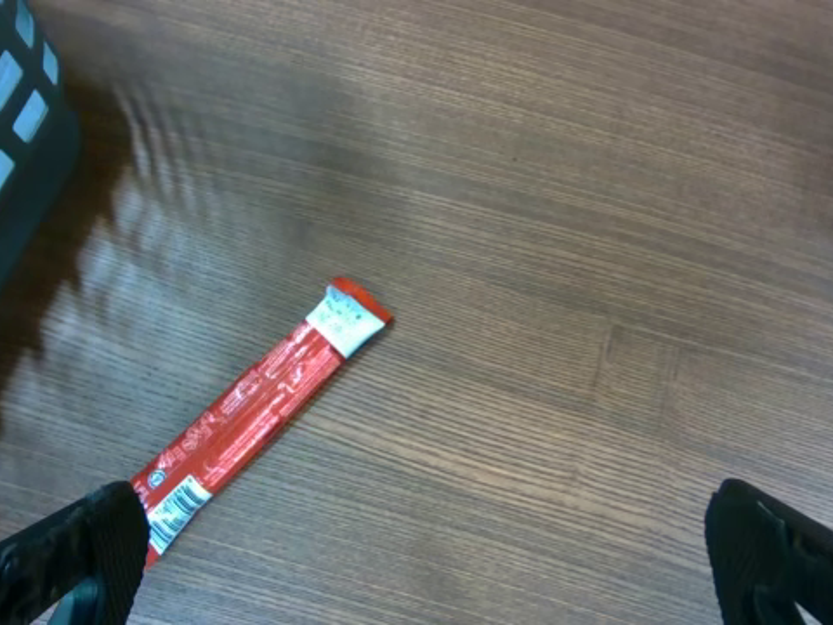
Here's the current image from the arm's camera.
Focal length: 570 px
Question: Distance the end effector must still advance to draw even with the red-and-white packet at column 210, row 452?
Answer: Looks like 12.3 cm.

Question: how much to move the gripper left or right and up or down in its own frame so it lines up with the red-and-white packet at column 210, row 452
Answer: The gripper should go 9.6 cm to the left and 9.1 cm down.

